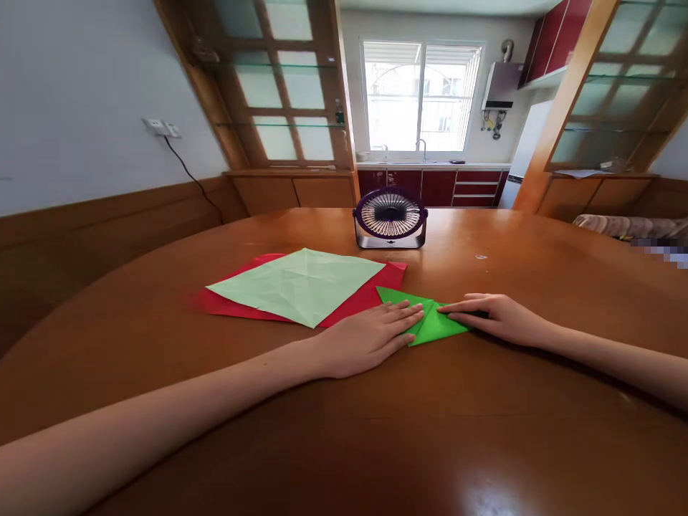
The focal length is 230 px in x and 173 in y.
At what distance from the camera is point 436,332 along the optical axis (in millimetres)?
276

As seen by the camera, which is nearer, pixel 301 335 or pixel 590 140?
pixel 301 335

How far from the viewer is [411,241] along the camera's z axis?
1.756 feet

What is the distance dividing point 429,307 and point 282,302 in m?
0.221

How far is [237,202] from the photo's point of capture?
1856mm

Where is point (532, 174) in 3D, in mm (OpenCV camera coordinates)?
(1473, -887, 1507)

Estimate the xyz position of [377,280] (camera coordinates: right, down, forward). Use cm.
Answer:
(6.1, 5.4, 40.3)

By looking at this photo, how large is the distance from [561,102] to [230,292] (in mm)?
2257

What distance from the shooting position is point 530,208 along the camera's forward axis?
1.497m

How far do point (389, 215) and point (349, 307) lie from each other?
0.284m

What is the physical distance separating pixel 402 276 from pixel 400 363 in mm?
201

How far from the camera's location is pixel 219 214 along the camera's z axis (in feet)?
5.872

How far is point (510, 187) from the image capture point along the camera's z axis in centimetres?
216.0

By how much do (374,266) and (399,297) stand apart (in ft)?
0.399

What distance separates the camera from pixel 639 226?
1.013 metres

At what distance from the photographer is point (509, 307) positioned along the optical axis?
229 mm

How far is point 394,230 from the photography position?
0.507 meters

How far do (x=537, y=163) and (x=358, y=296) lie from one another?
2.104m

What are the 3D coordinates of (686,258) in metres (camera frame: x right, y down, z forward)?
(2.077, -0.002, 0.921)
